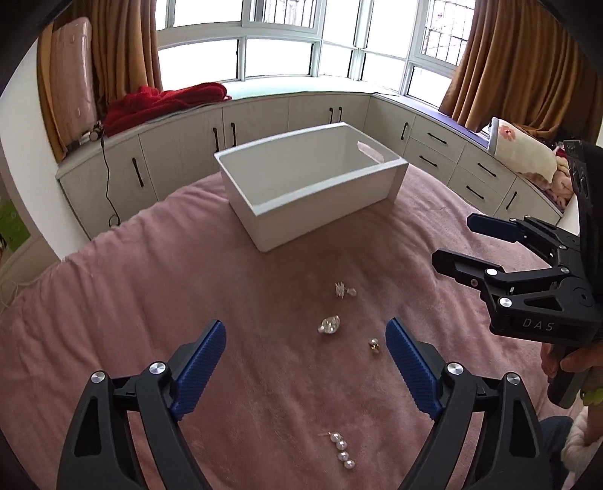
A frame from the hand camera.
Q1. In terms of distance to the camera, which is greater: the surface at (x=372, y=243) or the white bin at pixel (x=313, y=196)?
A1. surface at (x=372, y=243)

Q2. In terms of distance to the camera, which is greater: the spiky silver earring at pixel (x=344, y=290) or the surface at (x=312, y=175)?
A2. surface at (x=312, y=175)

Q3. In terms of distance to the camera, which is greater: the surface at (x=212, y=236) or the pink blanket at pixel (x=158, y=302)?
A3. surface at (x=212, y=236)

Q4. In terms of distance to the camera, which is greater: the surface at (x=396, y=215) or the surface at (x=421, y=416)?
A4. surface at (x=396, y=215)

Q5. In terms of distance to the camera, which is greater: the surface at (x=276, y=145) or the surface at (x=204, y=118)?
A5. surface at (x=204, y=118)

